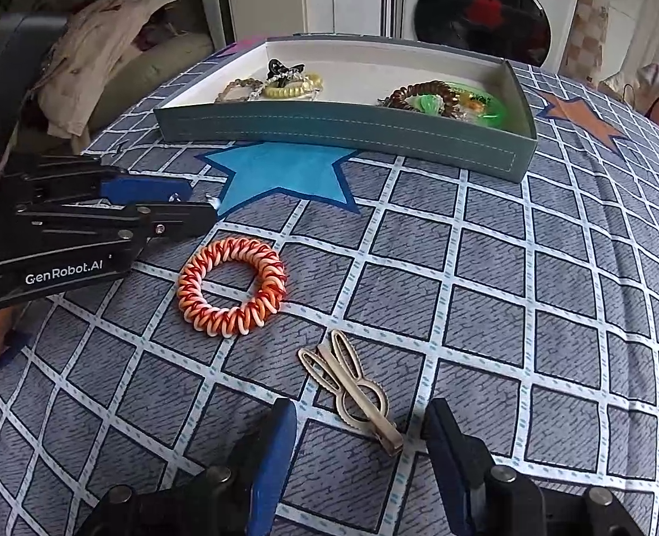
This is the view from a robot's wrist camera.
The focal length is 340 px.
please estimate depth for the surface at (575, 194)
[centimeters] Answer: Approx. 19.9 cm.
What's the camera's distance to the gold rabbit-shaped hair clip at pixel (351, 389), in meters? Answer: Approx. 0.125 m.
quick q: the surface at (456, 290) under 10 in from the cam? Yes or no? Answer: Yes.
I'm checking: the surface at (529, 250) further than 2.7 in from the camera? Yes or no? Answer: Yes.
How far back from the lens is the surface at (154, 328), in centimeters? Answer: Approx. 15.2 cm.
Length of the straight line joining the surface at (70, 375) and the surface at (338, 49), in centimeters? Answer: Approx. 41.0 cm.
